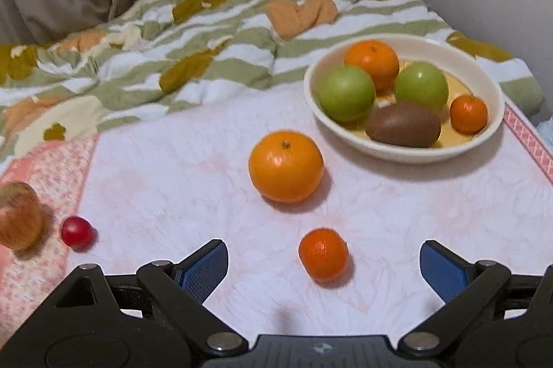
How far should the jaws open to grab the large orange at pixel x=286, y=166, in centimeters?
5.7 centimeters
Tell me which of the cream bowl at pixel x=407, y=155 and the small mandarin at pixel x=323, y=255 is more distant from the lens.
the cream bowl
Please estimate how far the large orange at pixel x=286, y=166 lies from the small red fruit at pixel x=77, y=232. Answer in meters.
0.199 meters
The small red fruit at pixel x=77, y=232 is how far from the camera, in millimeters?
234 millimeters
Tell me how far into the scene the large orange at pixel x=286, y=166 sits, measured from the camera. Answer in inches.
9.6 inches
